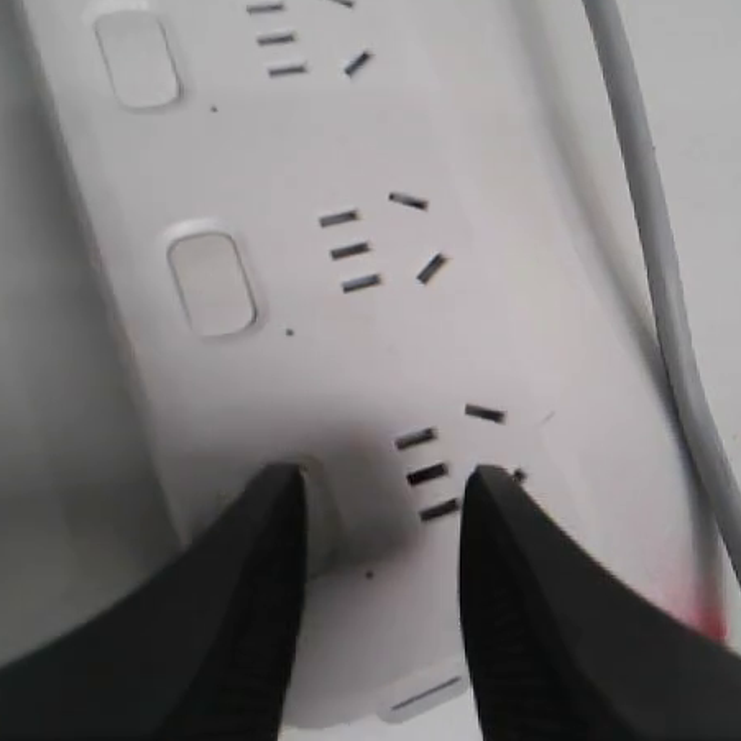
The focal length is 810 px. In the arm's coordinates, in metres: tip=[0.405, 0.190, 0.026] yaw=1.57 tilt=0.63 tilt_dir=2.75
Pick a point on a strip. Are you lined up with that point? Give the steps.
Strip: pixel (345, 358)
Going straight down, the gripper lands at: (356, 560)
Gap right in the picture: about -0.002 m
Gap up in the picture: about 0.034 m
Picture right, in the arm's axes = (cos(yaw), sin(yaw)) = (cos(1.57), sin(1.57)) = (0.001, 1.000)
Picture up, in the arm's axes = (-sin(yaw), cos(yaw)) = (-1.000, 0.001)
Move = gap right * picture right + gap up * picture up = -0.002 * (0.001, 1.000) + 0.034 * (-1.000, 0.001) = (-0.034, -0.002) m
Goal = tip + move = (0.405, 0.190) + (-0.034, -0.002) = (0.371, 0.188) m
Distance to move = sqrt((-0.034)^2 + (-0.002)^2) = 0.034 m
Lined up (within 0.02 m)? 0.034 >= 0.02, so no
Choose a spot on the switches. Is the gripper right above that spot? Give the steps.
Switches: pixel (214, 278)
Going straight down, the gripper lands at: (356, 560)
Gap right in the picture: about -0.026 m
Gap up in the picture: about 0.046 m
Picture right, in the arm's axes = (cos(yaw), sin(yaw)) = (cos(1.57), sin(1.57)) = (0.001, 1.000)
Picture up, in the arm's axes = (-sin(yaw), cos(yaw)) = (-1.000, 0.001)
Move = gap right * picture right + gap up * picture up = -0.026 * (0.001, 1.000) + 0.046 * (-1.000, 0.001) = (-0.046, -0.026) m
Goal = tip + move = (0.405, 0.190) + (-0.046, -0.026) = (0.359, 0.164) m
Distance to move = sqrt((-0.046)^2 + (-0.026)^2) = 0.053 m
Lined up (within 0.02 m)? 0.053 >= 0.02, so no
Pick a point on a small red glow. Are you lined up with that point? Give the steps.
Small red glow: pixel (697, 602)
Going straight down, the gripper lands at: (356, 560)
Gap right in the picture: about 0.090 m
Gap up in the picture: about -0.010 m
Picture right, in the arm's axes = (cos(yaw), sin(yaw)) = (cos(1.57), sin(1.57)) = (0.001, 1.000)
Picture up, in the arm's axes = (-sin(yaw), cos(yaw)) = (-1.000, 0.001)
Move = gap right * picture right + gap up * picture up = 0.090 * (0.001, 1.000) + (-0.010) * (-1.000, 0.001) = (0.010, 0.090) m
Goal = tip + move = (0.405, 0.190) + (0.010, 0.090) = (0.415, 0.280) m
Distance to move = sqrt(0.010^2 + 0.090^2) = 0.091 m
Lined up (within 0.02 m)? 0.091 >= 0.02, so no
